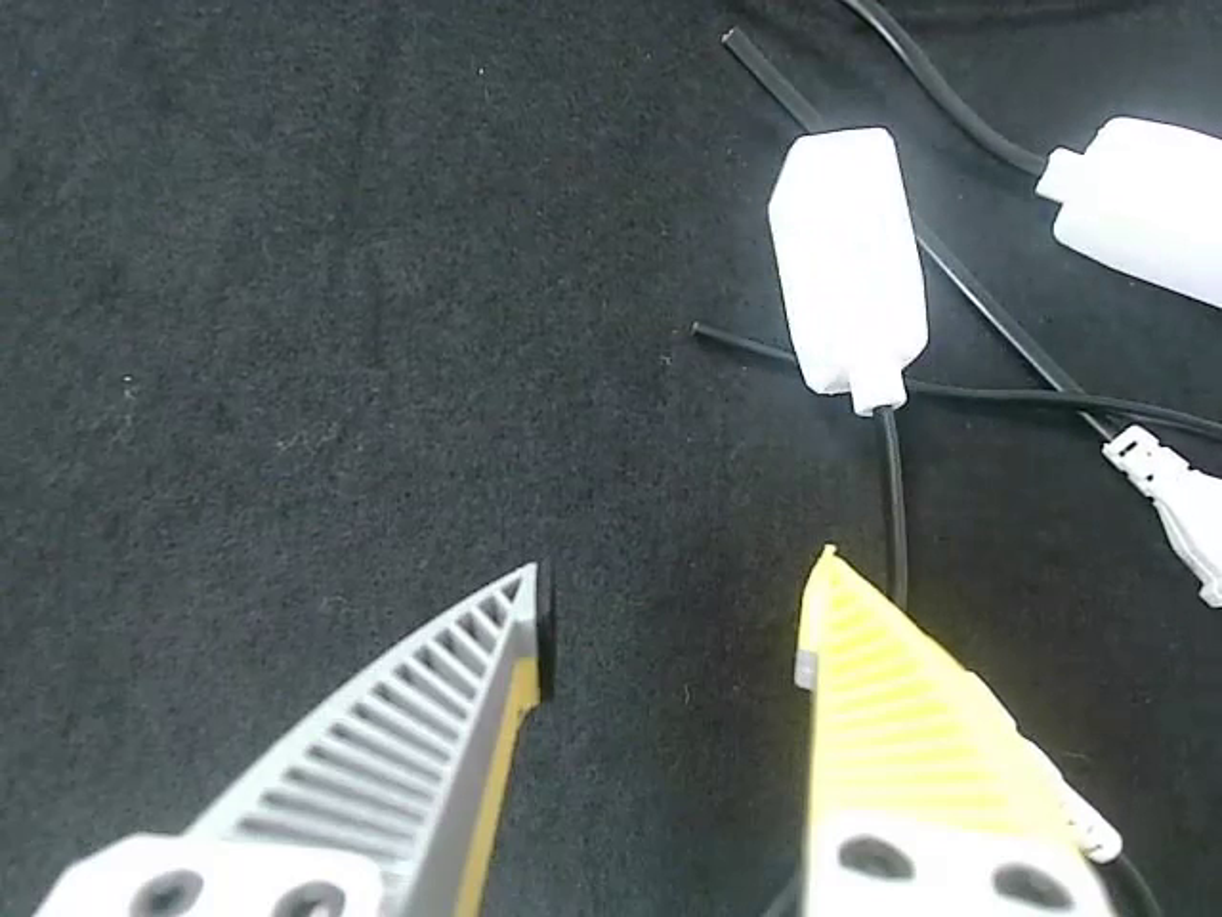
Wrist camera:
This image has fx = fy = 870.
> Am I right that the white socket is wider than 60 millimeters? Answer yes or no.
no
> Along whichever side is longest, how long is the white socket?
Roughly 58 millimeters.
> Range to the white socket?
172 millimeters from the camera.
